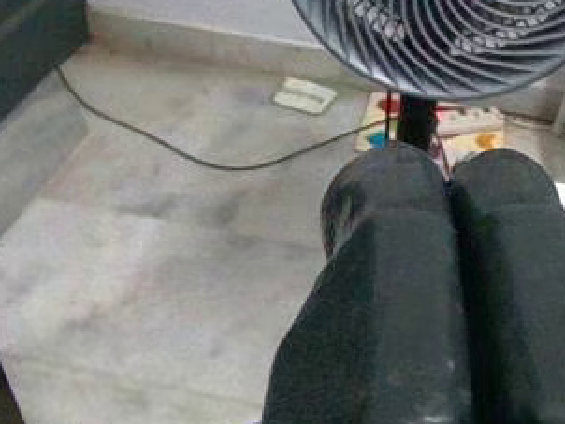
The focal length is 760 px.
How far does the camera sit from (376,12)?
0.555 metres

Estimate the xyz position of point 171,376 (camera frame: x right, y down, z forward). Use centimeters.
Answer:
(-14.0, 21.0, 102.5)

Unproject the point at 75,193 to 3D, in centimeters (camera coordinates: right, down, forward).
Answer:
(-32.5, -3.2, 126.3)

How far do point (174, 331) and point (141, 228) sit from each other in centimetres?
20.5

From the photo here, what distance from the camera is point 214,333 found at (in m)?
1.071

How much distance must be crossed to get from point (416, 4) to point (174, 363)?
0.650 meters

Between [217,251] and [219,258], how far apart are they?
0.014 meters

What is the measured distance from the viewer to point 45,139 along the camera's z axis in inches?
53.60

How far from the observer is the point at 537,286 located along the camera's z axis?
0.065 m

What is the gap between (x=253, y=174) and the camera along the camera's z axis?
1299 mm

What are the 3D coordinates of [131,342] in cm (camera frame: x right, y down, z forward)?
(-19.7, 17.2, 106.3)

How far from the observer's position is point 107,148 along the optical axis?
4.405 feet

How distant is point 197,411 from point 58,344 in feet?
0.701

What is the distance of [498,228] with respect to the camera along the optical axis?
7.4 centimetres

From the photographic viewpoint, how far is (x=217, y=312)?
43.15 inches

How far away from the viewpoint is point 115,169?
130.8 cm
